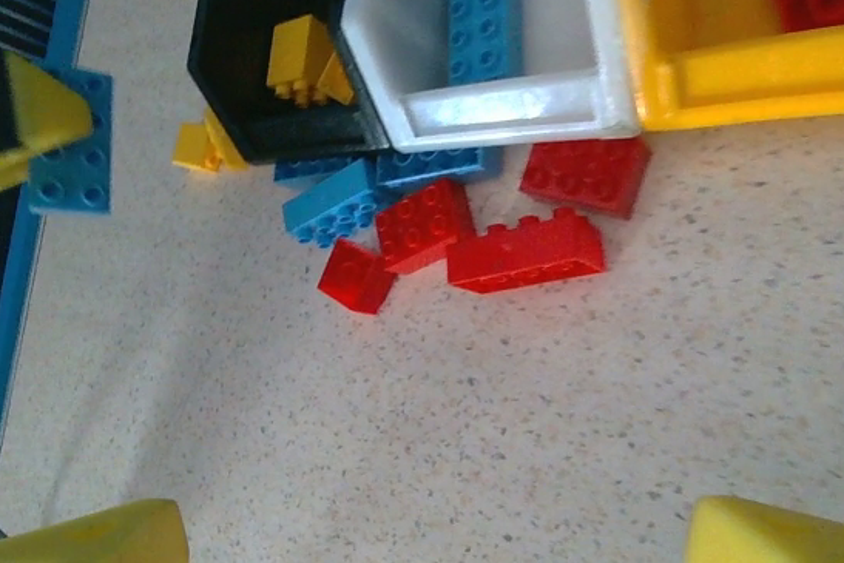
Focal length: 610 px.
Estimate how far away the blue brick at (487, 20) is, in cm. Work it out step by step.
Actual size ≈ 3.6 cm
Edges: (449, 20), (522, 20)
Size in the image = 522 - 449 = 73 px
Distance from the camera = focal length * actual size / size in the image = 610 * 3.6 / 73 = 30.1 cm
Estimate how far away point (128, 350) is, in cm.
48.6
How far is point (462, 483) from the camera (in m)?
0.295
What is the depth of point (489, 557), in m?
0.281
